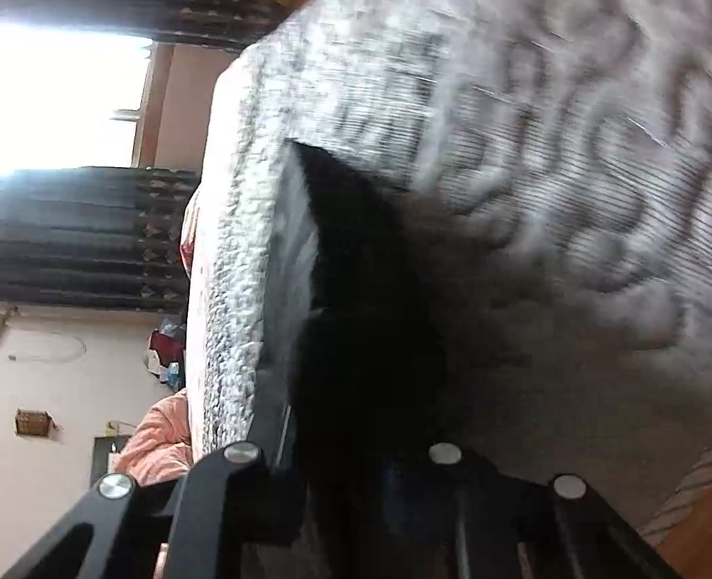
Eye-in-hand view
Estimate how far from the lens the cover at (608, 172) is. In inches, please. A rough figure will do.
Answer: 4 inches
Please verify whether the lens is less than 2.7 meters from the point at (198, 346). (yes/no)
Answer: yes
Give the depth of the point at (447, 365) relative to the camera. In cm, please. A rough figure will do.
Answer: 16 centimeters
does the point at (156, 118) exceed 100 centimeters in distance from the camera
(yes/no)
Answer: yes
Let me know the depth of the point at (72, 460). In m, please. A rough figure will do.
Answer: 1.84 meters
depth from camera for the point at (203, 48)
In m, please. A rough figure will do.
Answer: 2.63 meters
